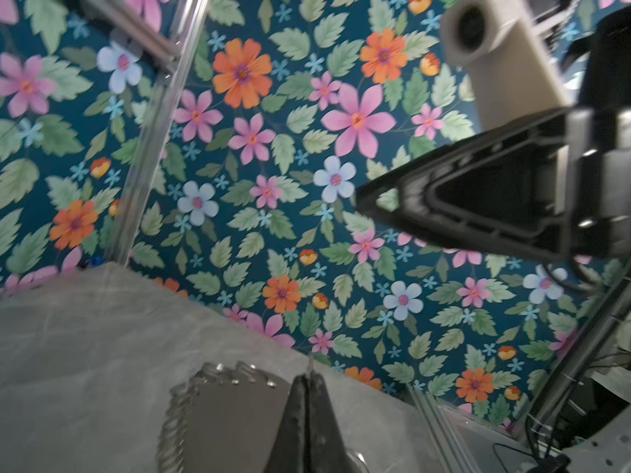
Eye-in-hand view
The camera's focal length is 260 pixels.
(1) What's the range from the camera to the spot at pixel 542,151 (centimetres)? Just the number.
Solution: 12.2
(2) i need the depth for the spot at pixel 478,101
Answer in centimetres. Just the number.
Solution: 16.8
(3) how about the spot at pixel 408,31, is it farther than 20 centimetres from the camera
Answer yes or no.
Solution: Yes.
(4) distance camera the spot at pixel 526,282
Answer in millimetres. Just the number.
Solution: 591
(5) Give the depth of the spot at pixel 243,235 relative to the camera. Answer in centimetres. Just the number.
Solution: 58.5
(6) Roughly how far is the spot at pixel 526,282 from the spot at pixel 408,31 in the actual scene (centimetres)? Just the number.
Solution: 54.7
